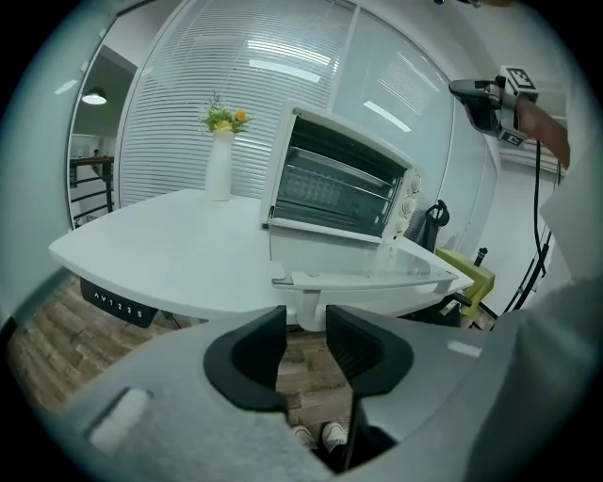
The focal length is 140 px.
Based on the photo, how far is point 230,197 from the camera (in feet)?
1.824

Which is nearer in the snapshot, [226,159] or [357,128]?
[357,128]

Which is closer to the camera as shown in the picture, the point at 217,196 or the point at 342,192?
the point at 342,192

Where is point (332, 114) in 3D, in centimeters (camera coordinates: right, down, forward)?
(5.9, -24.2, 22.1)

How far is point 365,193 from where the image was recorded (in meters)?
0.362

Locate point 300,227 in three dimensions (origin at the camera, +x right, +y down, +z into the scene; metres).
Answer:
(-0.004, -0.025, 0.316)

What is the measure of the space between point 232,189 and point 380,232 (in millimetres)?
652

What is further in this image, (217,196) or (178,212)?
(217,196)

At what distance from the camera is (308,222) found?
332 millimetres

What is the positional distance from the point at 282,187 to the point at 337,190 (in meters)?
0.141

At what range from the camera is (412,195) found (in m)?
0.336

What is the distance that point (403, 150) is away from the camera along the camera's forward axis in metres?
0.687

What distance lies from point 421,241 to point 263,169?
1.290m

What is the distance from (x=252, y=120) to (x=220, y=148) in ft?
0.898

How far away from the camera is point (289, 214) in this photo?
321 mm

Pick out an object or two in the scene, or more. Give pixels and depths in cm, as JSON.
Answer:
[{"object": "oven", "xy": [338, 184], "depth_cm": 33.8}]

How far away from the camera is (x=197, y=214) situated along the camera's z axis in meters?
0.293

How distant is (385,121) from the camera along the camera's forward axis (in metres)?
0.602
